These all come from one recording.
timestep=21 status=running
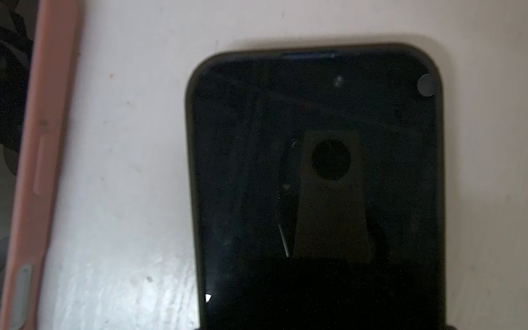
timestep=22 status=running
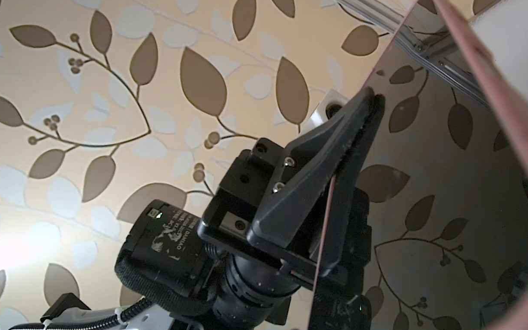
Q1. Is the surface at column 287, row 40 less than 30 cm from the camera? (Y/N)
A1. N

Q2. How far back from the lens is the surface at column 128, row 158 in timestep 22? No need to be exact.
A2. roughly 74 cm

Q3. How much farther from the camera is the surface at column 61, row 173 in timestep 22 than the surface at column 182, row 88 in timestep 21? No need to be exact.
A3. 64 cm

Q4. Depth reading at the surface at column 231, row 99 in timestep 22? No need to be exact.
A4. roughly 73 cm

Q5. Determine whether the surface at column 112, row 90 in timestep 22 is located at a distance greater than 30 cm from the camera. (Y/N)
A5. Y

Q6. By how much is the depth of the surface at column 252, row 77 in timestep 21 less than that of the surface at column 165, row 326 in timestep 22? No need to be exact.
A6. 20 cm

